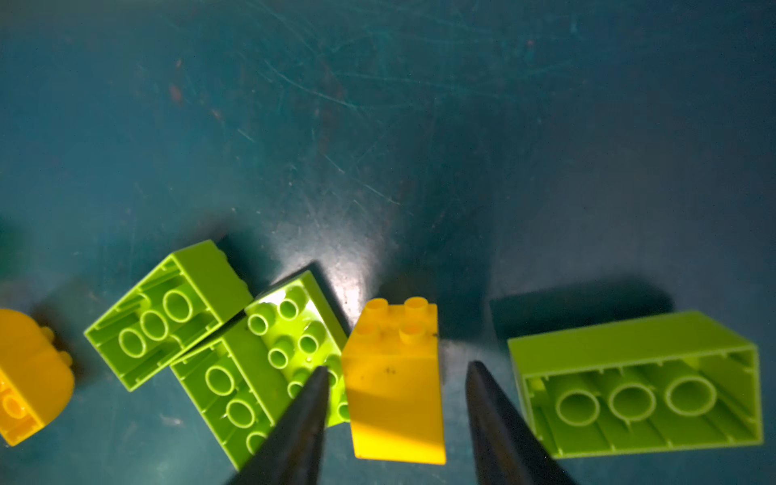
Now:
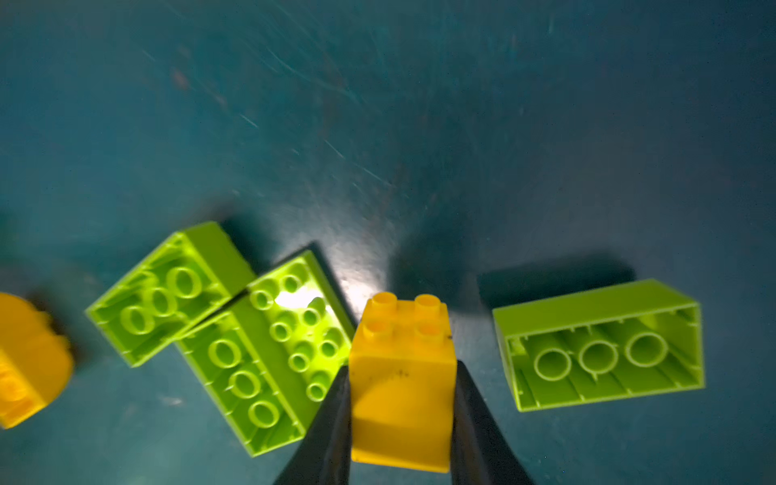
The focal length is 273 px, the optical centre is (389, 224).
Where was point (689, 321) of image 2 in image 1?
[744, 367]
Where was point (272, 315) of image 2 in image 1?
[269, 339]
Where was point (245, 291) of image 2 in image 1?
[241, 314]
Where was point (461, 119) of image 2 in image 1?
[472, 130]
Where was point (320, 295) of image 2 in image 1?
[319, 319]
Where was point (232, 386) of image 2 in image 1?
[227, 414]
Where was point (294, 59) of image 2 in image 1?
[290, 69]
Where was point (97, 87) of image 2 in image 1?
[94, 102]
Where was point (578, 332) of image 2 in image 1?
[609, 373]
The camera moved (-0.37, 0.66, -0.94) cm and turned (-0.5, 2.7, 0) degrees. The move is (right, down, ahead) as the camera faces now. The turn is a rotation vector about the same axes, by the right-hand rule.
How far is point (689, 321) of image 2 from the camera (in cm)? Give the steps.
In image 1: (744, 367)
Lens distortion: small
Without the rotation = (744, 367) rotated by (0.5, -2.7, 0) degrees = (710, 356)
Disparity in y = 356 − 321 = 35 px
Pixels from centre = 356 − 224 = 132 px
Depth = (focal length × move down − pixels from centre × move ahead) / disparity = (273 × 0.66 − 132 × (-0.94)) / 35 = (180.18 − (-124.08)) / 35 = 304.26 / 35 = 8.7 cm
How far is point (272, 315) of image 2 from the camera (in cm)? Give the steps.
In image 1: (269, 339)
Lens distortion: small
Without the rotation = (269, 339) rotated by (0.5, -2.7, 0) degrees = (254, 339)
Disparity in y = 339 − 315 = 24 px
Pixels from centre = 339 − 224 = 115 px
Depth = (focal length × move down − pixels from centre × move ahead) / disparity = (273 × 0.66 − 115 × (-0.94)) / 24 = (180.18 − (-108.1)) / 24 = 288.28 / 24 = 12.0 cm
